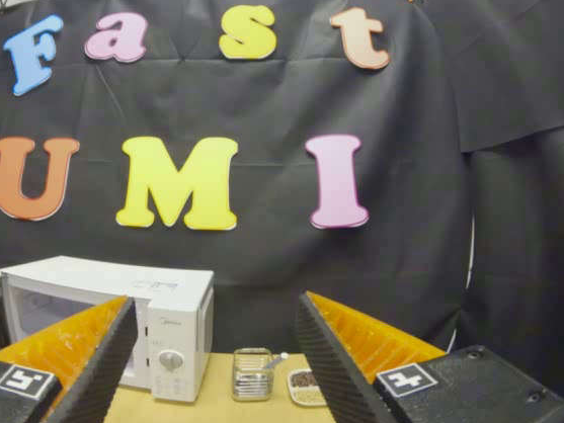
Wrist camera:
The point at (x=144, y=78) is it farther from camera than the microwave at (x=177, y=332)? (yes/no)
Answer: yes
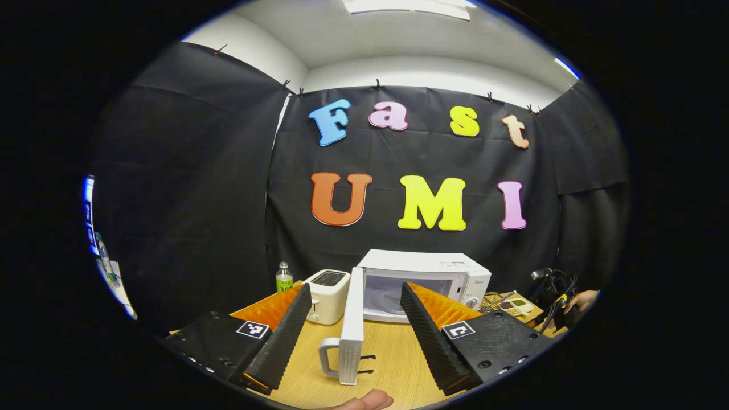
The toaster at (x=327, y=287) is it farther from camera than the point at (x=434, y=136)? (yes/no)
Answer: no
